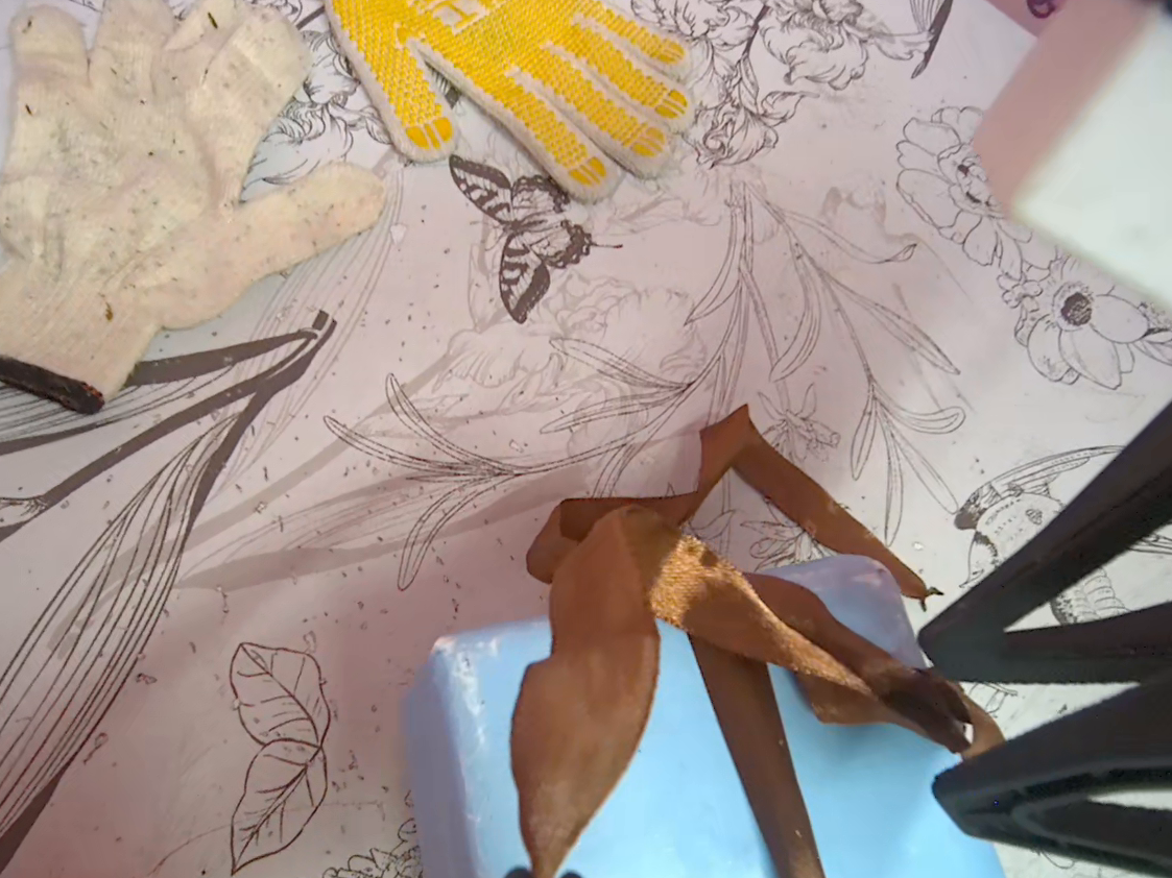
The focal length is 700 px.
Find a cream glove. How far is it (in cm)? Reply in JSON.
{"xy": [139, 246], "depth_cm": 28.0}
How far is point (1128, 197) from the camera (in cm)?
7.1
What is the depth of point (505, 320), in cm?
30.6
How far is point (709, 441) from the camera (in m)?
0.289
